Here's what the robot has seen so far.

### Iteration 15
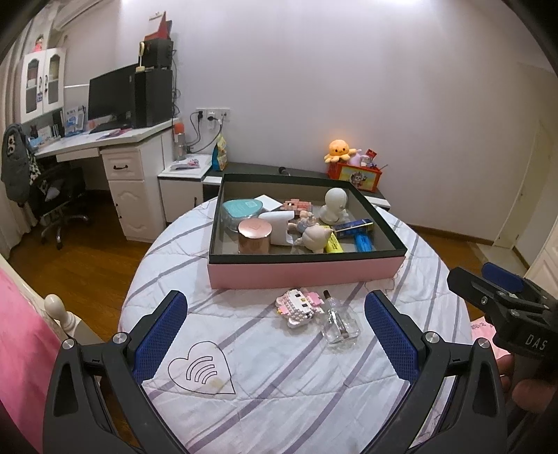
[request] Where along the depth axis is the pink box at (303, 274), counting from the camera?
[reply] 26.6 cm

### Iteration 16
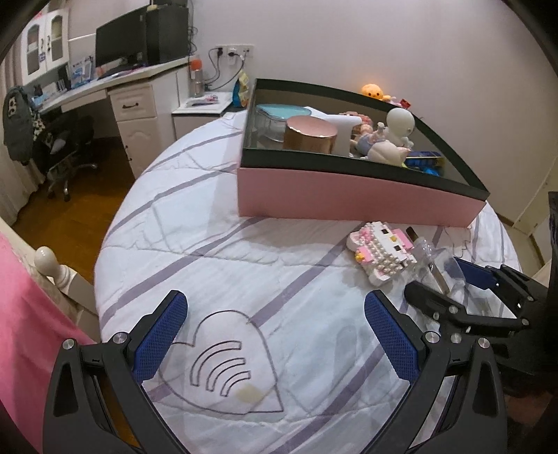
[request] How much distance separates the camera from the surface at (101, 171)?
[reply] 126.7 cm
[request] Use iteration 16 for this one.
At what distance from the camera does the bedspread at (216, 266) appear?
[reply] 13.4 cm
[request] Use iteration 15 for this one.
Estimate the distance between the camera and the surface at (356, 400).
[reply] 15.6 cm
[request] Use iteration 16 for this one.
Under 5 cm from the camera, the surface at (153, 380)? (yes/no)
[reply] no
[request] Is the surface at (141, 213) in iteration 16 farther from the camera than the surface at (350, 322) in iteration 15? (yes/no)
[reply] no
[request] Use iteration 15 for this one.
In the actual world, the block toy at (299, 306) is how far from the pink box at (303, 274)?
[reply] 5.0 cm
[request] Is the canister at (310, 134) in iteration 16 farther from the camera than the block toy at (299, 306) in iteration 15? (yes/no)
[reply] no
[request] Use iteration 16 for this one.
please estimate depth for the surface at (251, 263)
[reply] 13.9 cm
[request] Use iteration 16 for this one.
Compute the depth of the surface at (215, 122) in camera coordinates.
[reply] 27.2 cm
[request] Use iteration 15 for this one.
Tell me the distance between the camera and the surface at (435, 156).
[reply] 135.1 cm
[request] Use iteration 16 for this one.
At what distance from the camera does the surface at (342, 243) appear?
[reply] 15.8 cm
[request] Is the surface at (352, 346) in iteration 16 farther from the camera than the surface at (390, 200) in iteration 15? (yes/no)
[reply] no
